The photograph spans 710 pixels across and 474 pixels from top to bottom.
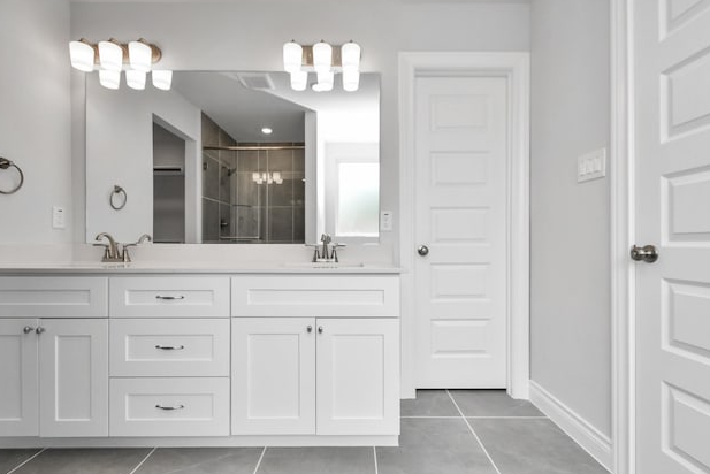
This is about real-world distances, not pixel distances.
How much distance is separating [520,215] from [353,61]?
1317 mm

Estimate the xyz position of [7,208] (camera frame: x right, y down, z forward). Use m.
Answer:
(-1.70, -0.14, 1.92)

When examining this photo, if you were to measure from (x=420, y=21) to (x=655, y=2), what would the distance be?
124 cm

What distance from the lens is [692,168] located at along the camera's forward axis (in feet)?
3.94

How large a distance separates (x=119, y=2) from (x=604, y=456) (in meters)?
3.37

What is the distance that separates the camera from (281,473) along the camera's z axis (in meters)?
1.54

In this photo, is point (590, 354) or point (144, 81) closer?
point (590, 354)

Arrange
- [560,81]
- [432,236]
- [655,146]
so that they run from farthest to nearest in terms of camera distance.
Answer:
[432,236]
[560,81]
[655,146]

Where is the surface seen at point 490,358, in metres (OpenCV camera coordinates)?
(0.84, 0.75, 2.40)

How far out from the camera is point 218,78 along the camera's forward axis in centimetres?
231

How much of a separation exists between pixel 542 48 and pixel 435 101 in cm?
63

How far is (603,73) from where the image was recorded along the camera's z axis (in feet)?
5.35

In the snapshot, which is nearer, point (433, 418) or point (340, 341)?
point (340, 341)

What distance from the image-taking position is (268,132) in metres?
2.32

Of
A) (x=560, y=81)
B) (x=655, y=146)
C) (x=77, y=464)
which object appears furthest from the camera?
(x=560, y=81)

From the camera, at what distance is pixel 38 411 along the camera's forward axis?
1663 millimetres

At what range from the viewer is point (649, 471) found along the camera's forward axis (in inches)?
54.4

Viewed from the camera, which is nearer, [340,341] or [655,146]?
[655,146]

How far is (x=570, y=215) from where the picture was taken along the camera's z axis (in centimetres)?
188

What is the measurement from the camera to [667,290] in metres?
1.30

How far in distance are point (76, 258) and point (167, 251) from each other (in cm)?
52

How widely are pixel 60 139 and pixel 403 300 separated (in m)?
2.16

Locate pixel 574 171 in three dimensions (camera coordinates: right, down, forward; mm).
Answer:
(1040, -307, 1841)
